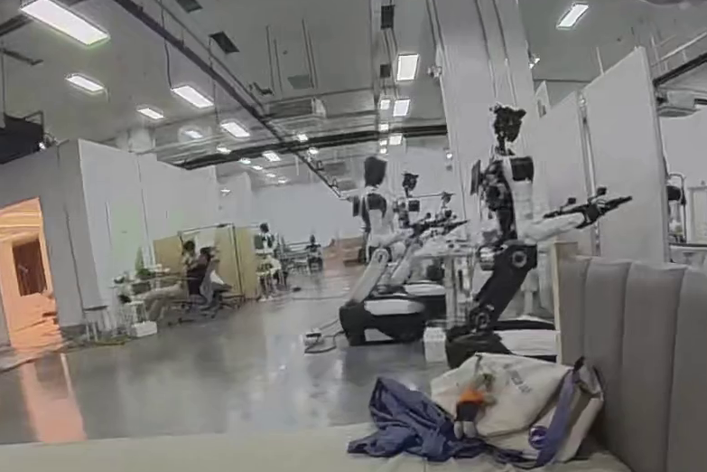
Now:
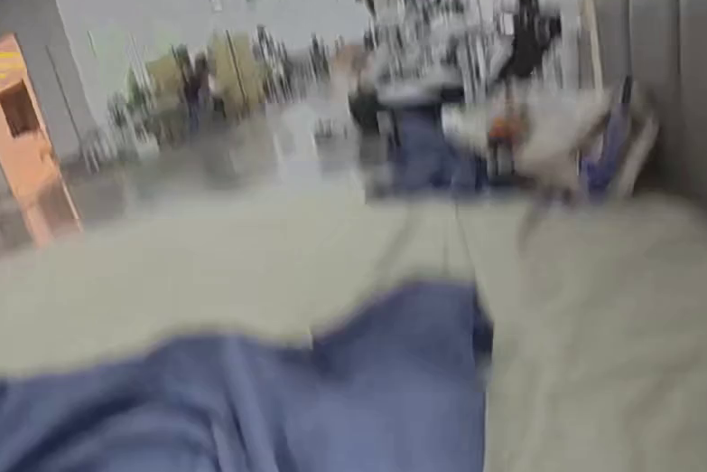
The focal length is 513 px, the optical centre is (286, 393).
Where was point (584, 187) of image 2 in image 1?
[534, 453]
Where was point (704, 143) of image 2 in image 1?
[638, 414]
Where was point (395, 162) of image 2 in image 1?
[377, 419]
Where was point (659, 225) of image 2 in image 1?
out of view
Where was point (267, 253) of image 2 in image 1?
out of view
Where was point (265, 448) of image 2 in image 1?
out of view
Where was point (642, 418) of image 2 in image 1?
out of view
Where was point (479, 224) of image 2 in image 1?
out of view
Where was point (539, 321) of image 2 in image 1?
out of view
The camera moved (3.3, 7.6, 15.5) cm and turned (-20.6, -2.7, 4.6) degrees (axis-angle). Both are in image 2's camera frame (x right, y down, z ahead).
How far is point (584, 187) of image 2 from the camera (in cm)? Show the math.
In image 1: (534, 453)
Lens distortion: too large to triangulate
Estimated depth ≈ 64.5 cm
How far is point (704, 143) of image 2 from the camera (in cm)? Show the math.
In image 1: (638, 414)
Lens distortion: too large to triangulate
Estimated depth ≈ 48.0 cm
